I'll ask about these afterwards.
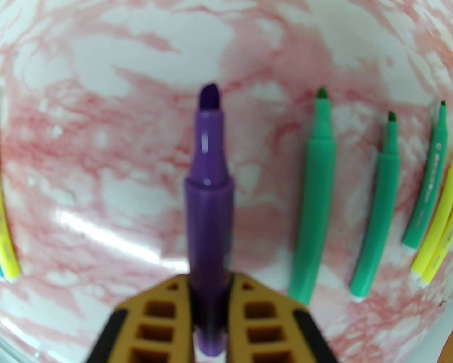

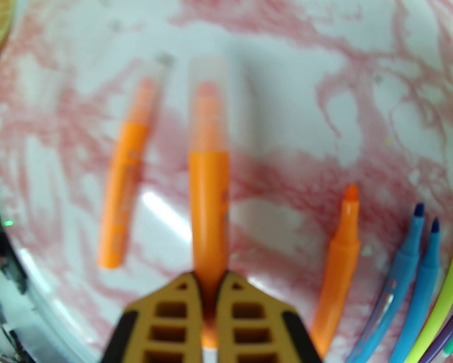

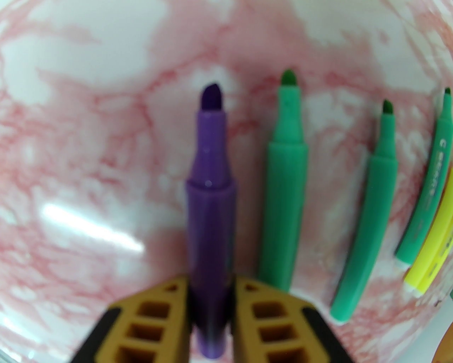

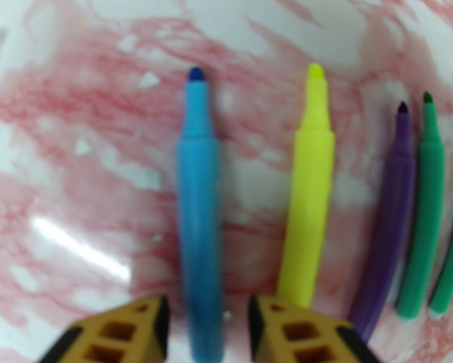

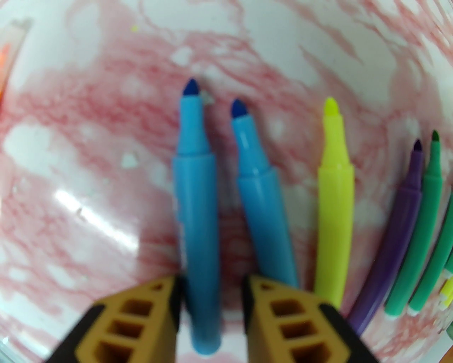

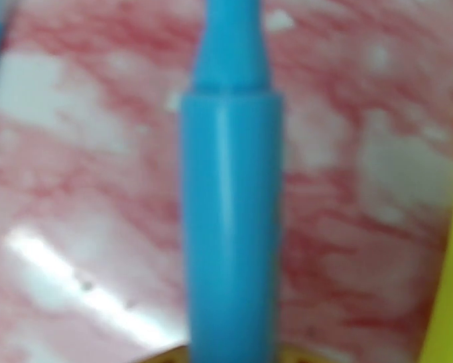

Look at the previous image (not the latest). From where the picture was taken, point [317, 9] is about 80 millimeters away.
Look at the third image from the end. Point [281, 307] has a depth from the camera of 80 millimeters.
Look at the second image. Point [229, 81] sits 112 millimeters from the camera.
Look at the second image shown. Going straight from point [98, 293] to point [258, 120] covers 173 millimeters.
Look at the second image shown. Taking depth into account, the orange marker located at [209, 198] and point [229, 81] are 63 millimeters apart.
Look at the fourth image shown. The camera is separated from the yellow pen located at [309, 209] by 89 millimeters.
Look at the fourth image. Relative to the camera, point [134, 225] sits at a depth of 97 millimeters.
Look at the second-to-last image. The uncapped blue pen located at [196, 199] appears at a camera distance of 77 millimeters.
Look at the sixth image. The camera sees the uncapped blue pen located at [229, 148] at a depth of 56 millimeters.
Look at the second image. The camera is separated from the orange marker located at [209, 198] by 82 millimeters.
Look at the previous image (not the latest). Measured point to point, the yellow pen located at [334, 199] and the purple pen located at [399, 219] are 51 millimeters apart.
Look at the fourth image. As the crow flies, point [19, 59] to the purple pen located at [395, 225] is 187 millimeters.
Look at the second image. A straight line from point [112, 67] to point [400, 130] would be 175 millimeters long.
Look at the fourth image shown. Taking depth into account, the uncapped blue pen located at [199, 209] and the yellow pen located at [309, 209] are 38 millimeters apart.
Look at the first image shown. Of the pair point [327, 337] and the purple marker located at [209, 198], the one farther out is point [327, 337].
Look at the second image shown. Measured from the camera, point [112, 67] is 137 millimeters away.
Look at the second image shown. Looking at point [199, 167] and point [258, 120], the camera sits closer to point [199, 167].
